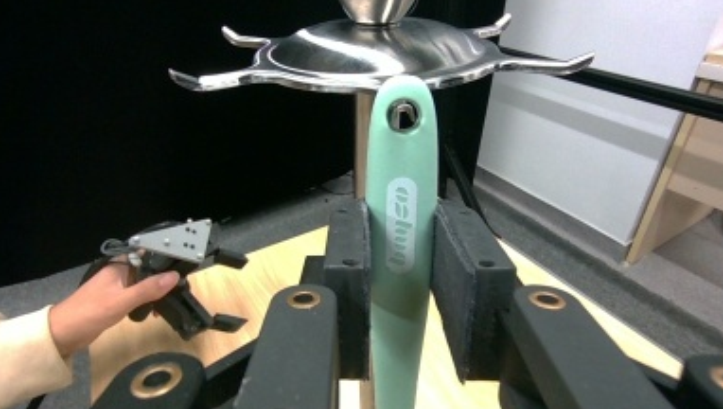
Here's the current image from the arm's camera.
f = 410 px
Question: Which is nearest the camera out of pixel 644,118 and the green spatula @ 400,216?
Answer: green spatula @ 400,216

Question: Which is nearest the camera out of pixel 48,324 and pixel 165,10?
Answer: pixel 48,324

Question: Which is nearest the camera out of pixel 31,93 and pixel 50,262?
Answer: pixel 31,93

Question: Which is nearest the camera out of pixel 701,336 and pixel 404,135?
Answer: pixel 404,135

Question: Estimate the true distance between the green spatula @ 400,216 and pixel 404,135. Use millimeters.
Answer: 19

